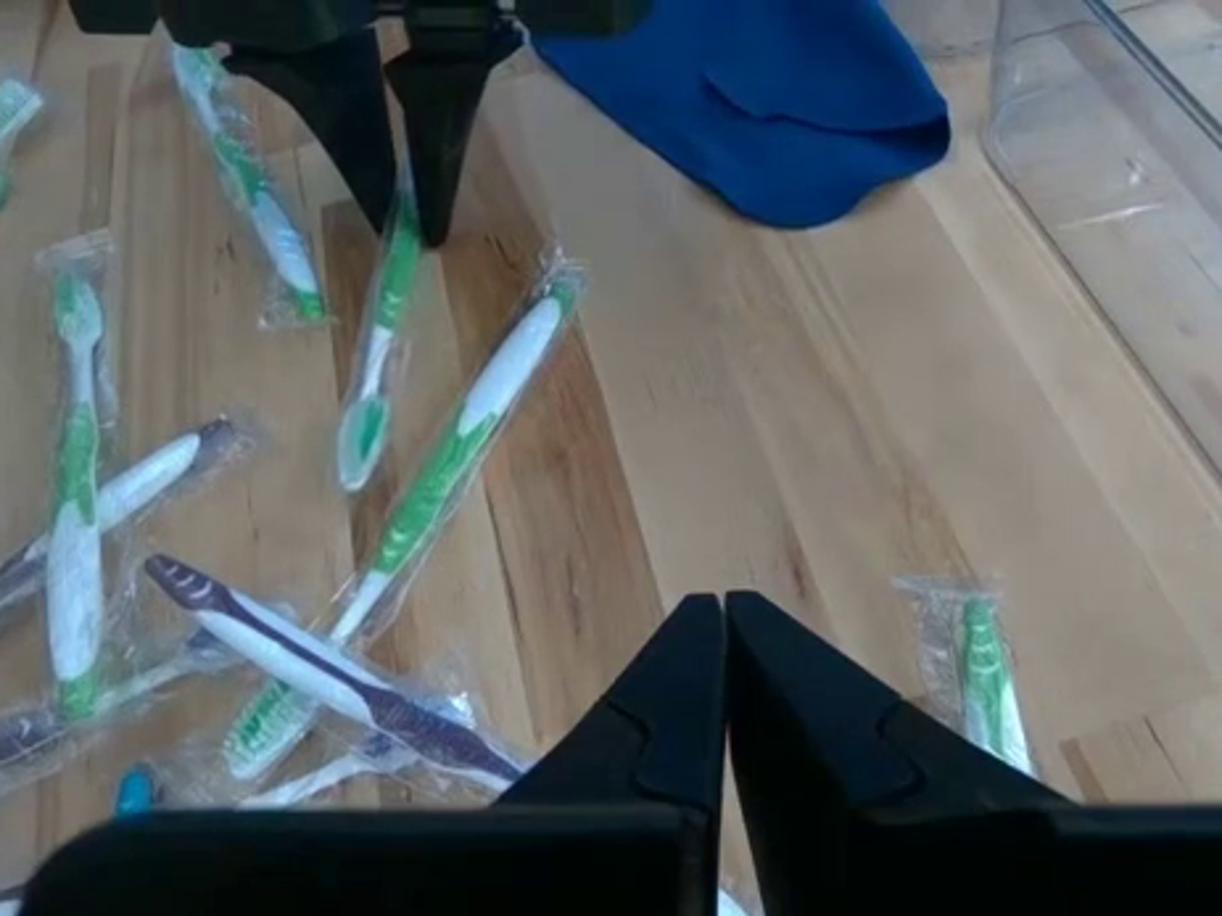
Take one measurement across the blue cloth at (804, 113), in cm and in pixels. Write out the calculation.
Real size ≈ 13.2 cm
Edge pixels: (605, 113), (946, 113)
Size in pixels = 946 - 605 = 341 px
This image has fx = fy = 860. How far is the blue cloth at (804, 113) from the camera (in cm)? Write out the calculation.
Depth = focal length × real size / size in pixels = 860 × 13.2 / 341 = 33.3 cm
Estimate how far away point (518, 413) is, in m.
0.279
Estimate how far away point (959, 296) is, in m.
0.287
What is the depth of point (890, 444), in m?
0.262
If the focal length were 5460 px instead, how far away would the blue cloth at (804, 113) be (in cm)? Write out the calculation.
Depth = focal length × real size / size in pixels = 5460 × 13.2 / 341 = 211.4 cm
